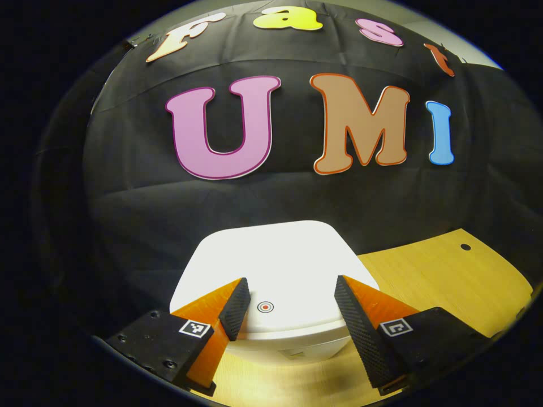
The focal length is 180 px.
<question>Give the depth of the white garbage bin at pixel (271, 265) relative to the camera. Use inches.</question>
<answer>7.4 in</answer>
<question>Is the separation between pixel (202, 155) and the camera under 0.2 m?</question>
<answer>nope</answer>
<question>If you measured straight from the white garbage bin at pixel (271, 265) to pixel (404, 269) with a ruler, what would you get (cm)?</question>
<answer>48.4 cm</answer>
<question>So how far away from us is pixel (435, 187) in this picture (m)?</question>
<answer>0.447 m</answer>
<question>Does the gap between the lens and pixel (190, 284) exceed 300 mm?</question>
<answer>nope</answer>
